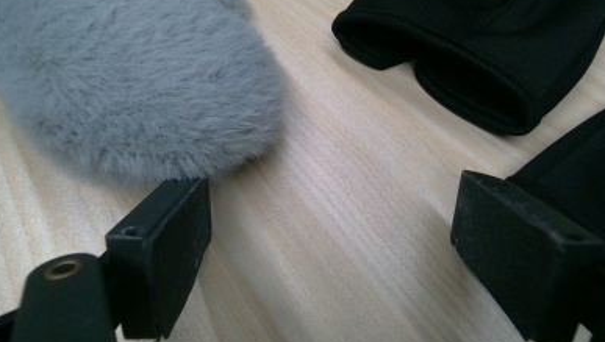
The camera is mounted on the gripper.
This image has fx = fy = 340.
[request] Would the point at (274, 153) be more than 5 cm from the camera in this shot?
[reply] Yes.
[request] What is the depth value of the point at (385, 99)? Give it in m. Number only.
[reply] 0.132
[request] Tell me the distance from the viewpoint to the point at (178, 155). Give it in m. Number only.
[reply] 0.084
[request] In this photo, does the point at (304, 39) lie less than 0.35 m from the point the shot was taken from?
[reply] Yes.
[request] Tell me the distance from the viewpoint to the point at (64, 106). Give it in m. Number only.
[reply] 0.080
